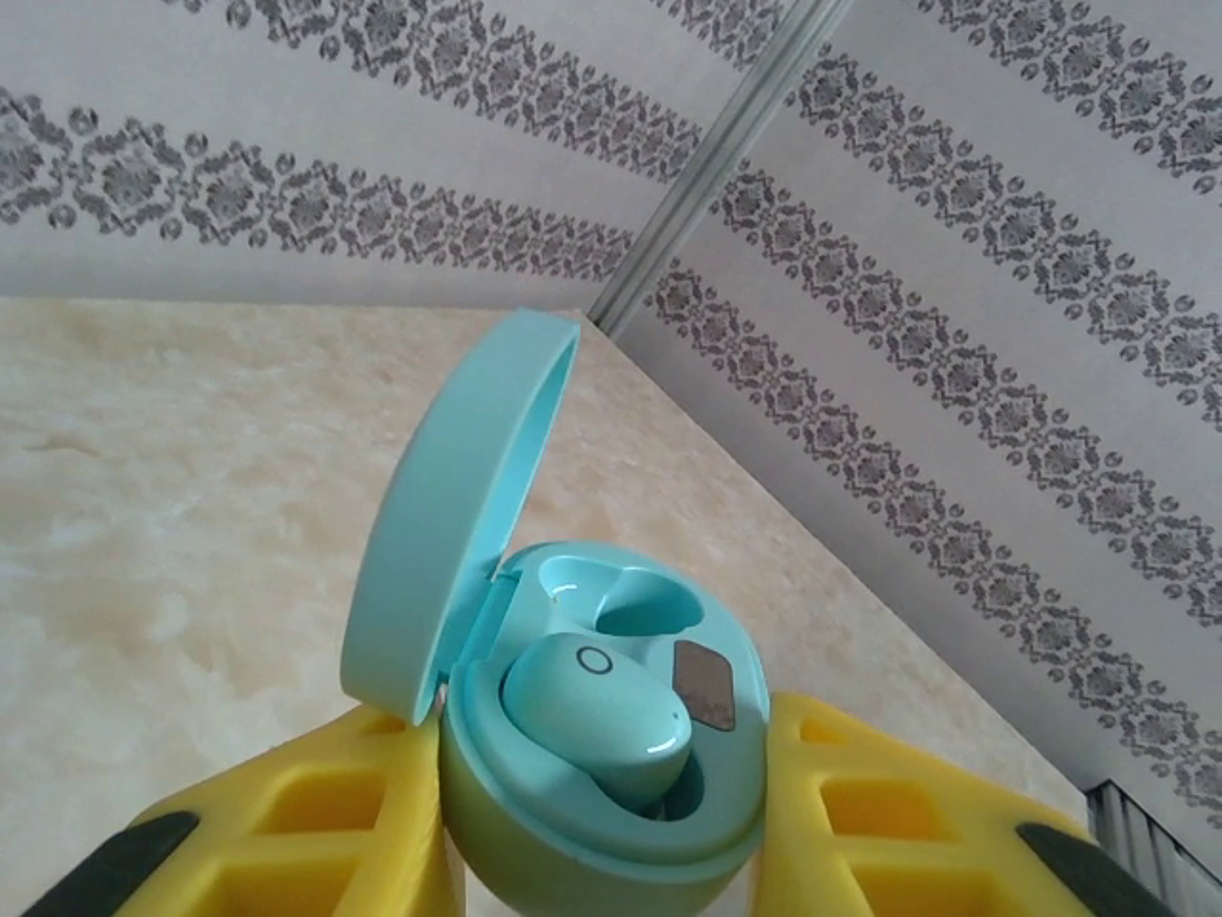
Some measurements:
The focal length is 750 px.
what is distance of the empty well to the camera Close to 4.5 in.
how wide the seated earbud is? Close to 0.5 in.
Give an estimate of the overall length of the seated earbud. About 0.8 in.
